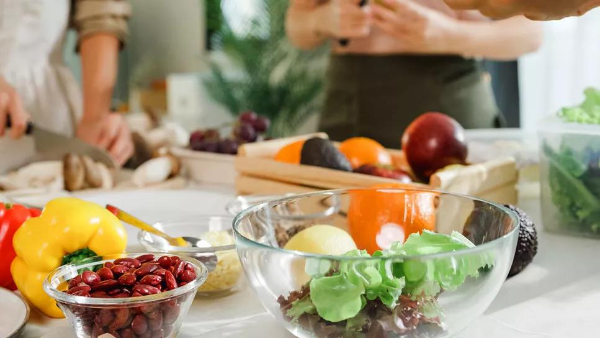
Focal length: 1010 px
[request] Please verify whether the lens is less than 17 in from the metal spoon. Yes or no?
[reply] No.
[request] farther from camera: the wooden crate @ (322, 178) than the orange fruit @ (389, 215)? Yes or no?
[reply] Yes.
[request] Depth check: is the small glass bowl @ (208, 256) in front of point (64, 125) from the camera's point of view? Yes or no?
[reply] Yes.
[request] Checking: how far is the kitchen knife @ (63, 145) from my camera right now, in inches? Digits only.
[reply] 52.1
[request] how far away is point (577, 146) from the camera in this shot
In inches, please. Digits only.
[reply] 40.0
[request] Check whether the distance from the camera to the yellow bell pepper @ (61, 245) is below 60 in. Yes or no?
[reply] Yes.
